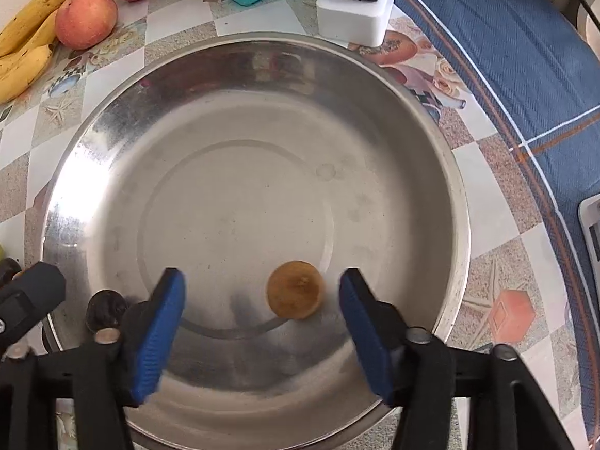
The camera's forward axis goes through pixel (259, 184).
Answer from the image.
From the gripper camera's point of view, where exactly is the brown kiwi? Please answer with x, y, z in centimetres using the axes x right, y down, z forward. (1.7, 4.2, 14.0)
